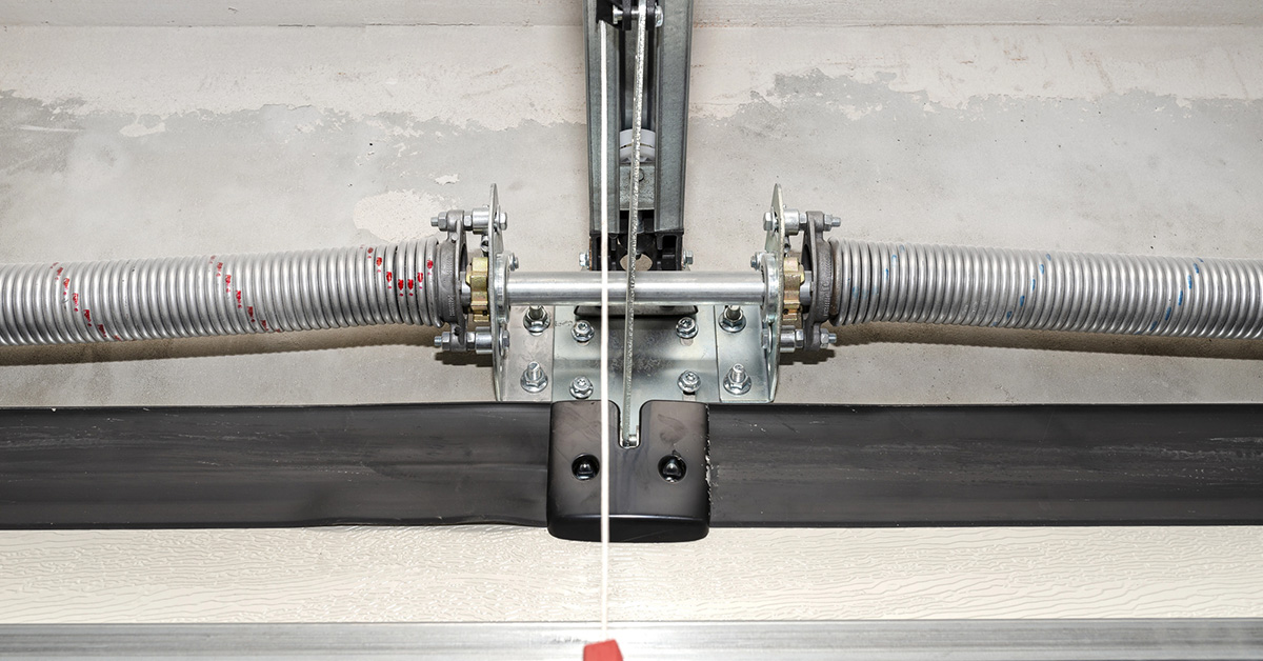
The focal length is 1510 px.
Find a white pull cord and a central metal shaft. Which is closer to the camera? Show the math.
White pull cord: at (605, 339), depth ≈ 100.6 cm
Central metal shaft: at (644, 288), depth ≈ 124.8 cm
Depths: 100.6 < 124.8
Closer to the camera: white pull cord
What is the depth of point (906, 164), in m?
1.640
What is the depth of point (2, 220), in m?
1.574
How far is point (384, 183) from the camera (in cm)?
161.0
